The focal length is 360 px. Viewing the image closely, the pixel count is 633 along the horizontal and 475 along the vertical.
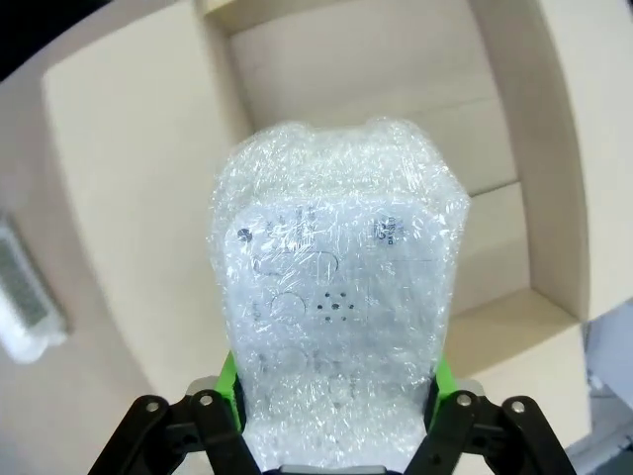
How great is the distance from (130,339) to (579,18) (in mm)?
441

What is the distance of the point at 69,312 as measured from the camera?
1.176 feet

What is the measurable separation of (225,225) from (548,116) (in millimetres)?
291

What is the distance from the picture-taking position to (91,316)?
0.360 m

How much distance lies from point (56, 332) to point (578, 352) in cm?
56.3

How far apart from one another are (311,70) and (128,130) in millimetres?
175

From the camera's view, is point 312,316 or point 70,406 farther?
point 70,406

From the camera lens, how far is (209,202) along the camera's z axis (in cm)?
22.1

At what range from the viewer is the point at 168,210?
21.8 cm

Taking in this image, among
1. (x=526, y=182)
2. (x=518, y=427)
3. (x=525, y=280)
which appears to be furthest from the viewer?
(x=525, y=280)

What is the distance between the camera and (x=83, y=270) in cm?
34.6

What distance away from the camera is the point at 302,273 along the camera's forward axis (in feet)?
0.322

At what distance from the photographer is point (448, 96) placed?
1.023 feet

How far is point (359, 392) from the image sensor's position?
4.42 inches

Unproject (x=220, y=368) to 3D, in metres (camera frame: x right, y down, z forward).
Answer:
(-0.070, 0.089, 0.245)

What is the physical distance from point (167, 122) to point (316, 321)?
17.2 centimetres

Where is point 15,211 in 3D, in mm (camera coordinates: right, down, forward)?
(-366, -42, 324)

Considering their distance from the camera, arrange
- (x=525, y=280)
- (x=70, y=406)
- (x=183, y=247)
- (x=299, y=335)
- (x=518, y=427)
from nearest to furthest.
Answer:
(x=518, y=427) → (x=299, y=335) → (x=183, y=247) → (x=525, y=280) → (x=70, y=406)

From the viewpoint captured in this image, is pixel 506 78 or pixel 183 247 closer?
pixel 183 247

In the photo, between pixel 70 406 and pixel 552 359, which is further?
pixel 70 406

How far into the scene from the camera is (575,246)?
0.267 metres

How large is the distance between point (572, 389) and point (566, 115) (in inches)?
10.32

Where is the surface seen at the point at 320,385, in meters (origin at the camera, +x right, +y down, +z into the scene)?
(0.001, 0.046, 0.112)
